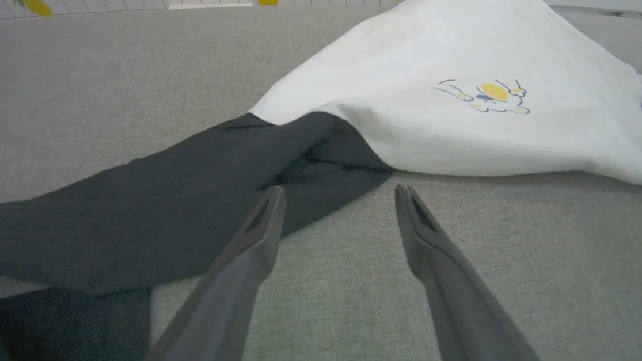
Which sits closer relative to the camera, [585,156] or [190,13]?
[585,156]

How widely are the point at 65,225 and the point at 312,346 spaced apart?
0.465ft

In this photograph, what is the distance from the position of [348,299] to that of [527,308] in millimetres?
103

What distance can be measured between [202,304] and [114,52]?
292 mm

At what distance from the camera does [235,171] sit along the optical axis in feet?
0.538

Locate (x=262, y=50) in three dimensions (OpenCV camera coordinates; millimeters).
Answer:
(-57, -126, 272)

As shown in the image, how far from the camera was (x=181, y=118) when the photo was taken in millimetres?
211

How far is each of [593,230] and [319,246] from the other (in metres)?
0.191

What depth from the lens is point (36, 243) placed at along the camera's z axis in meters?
0.143

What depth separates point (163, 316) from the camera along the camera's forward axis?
5.49 inches

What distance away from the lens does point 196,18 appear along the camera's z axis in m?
0.305

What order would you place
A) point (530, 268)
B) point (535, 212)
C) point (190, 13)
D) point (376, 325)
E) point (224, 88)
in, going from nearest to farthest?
point (376, 325)
point (530, 268)
point (535, 212)
point (224, 88)
point (190, 13)

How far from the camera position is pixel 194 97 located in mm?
226

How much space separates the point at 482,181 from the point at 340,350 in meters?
0.147

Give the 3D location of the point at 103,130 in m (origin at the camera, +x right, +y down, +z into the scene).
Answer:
(-0.154, -0.036, 0.200)

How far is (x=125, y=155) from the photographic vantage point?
0.621 ft

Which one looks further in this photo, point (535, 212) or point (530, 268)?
point (535, 212)

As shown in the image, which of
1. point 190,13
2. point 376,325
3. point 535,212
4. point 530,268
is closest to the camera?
point 376,325

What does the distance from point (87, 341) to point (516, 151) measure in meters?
0.255

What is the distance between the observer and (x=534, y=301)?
0.517 feet

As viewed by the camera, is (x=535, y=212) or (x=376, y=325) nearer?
(x=376, y=325)

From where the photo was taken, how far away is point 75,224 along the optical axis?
14.9 centimetres

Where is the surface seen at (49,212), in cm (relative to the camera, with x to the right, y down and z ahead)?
(-14.6, 1.7, 15.0)
